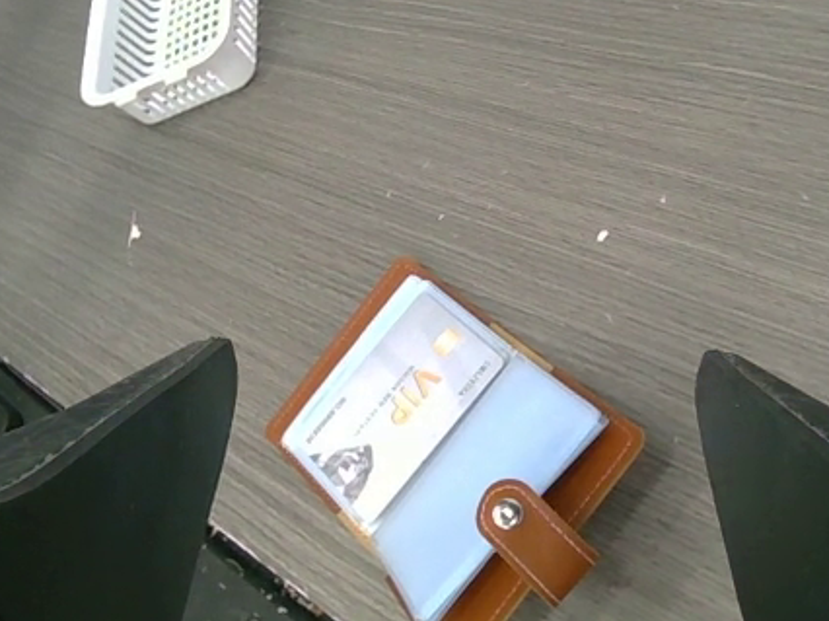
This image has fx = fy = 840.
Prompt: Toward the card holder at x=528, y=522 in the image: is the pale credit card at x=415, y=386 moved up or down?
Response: down

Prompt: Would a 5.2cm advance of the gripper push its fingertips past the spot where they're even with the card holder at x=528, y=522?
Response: yes

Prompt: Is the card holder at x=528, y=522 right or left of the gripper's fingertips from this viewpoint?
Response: right

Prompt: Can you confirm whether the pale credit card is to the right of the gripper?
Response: no

